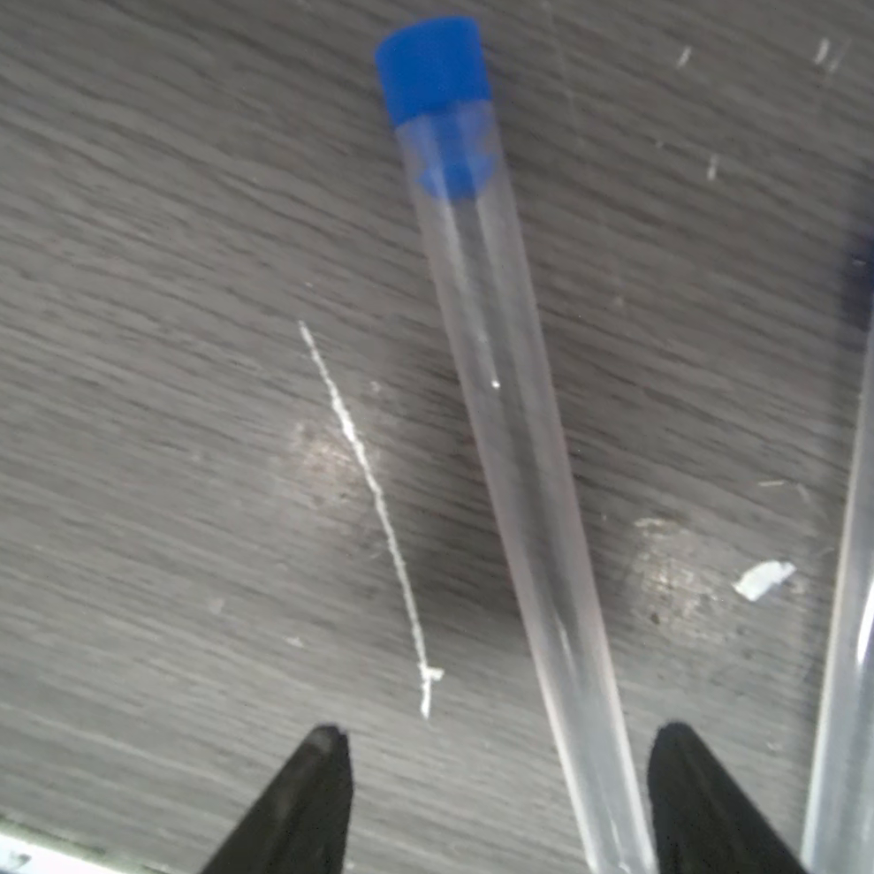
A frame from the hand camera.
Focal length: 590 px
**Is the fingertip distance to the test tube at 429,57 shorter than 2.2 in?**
no

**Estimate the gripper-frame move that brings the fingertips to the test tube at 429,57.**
left: 0.3 in; up: 3.7 in; forward: 1.3 in

